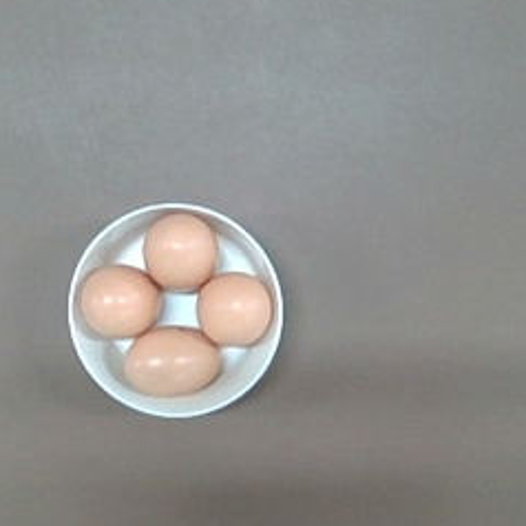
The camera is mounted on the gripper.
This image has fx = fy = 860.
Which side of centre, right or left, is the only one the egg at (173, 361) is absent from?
Right
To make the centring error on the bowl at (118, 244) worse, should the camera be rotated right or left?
Right
